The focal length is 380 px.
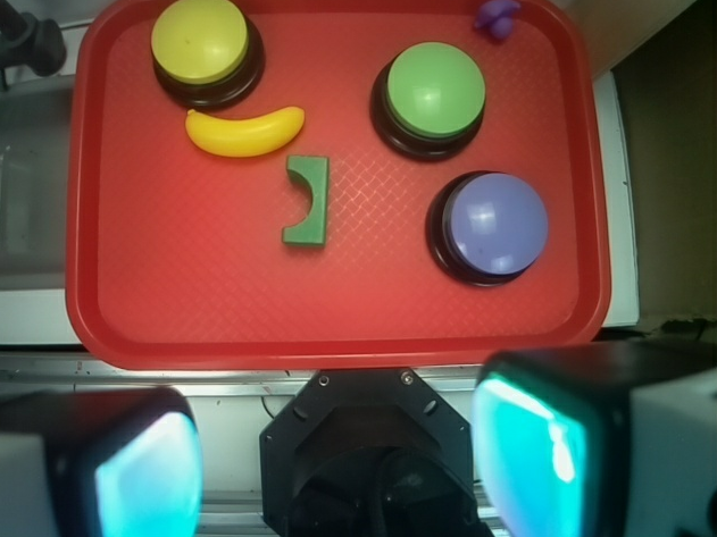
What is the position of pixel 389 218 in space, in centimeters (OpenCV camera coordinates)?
(2.4, -3.8, 29.0)

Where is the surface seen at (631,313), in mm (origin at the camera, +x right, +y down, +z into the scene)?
(231, 38, 312)

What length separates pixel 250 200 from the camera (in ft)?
0.926

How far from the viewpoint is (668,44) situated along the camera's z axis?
26.7 cm

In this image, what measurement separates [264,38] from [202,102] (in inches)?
2.97

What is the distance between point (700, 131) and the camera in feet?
0.821

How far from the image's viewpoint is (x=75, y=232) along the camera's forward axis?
0.837 feet

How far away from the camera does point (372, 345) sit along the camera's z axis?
0.277m

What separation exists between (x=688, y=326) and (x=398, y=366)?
0.734 feet

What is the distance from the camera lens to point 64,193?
0.892ft

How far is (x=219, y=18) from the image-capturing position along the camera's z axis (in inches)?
10.25

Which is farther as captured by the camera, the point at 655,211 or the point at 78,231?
the point at 655,211

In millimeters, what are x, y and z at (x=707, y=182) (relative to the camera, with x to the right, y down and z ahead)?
(248, -61, 250)

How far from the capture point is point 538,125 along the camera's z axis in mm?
307

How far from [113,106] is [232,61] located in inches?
4.22

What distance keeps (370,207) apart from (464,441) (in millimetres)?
188

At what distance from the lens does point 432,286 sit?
0.289 m

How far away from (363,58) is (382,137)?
0.069 metres

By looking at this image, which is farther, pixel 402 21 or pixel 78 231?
pixel 402 21

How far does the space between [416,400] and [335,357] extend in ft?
0.222
